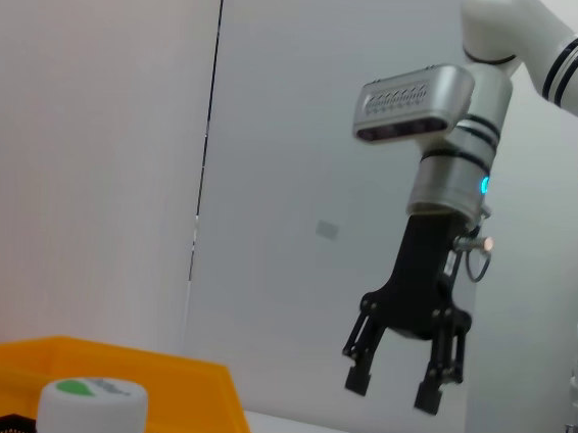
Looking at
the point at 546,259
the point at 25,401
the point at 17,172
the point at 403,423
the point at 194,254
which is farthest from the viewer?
the point at 546,259

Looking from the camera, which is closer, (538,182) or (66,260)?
(66,260)

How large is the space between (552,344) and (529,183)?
0.61m

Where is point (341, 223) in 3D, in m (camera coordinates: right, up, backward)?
(0.071, -0.009, -0.841)

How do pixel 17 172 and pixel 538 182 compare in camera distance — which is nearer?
pixel 17 172

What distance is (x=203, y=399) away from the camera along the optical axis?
52.5 cm

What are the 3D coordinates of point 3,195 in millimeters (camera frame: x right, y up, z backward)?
(-258, 19, -569)

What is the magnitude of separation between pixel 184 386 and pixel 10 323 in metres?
0.19

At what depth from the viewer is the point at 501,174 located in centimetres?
243.5

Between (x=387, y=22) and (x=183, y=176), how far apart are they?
1.143 ft

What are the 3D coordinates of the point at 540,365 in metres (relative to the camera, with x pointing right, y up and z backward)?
(0.944, -0.559, -2.347)

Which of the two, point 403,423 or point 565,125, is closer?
point 403,423

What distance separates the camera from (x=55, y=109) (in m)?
0.62

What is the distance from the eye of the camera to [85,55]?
0.66 metres

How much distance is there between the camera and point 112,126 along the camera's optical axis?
71.0 cm

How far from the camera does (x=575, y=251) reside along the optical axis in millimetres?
2335

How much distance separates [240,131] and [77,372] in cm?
44.1

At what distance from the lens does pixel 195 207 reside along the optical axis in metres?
0.90

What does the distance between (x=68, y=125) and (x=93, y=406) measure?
0.52 meters

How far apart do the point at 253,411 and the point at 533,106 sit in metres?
1.99

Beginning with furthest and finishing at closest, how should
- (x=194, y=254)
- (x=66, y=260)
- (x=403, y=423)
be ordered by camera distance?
(x=194, y=254), (x=403, y=423), (x=66, y=260)

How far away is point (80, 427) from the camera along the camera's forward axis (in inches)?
6.92

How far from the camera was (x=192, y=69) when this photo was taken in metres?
0.87
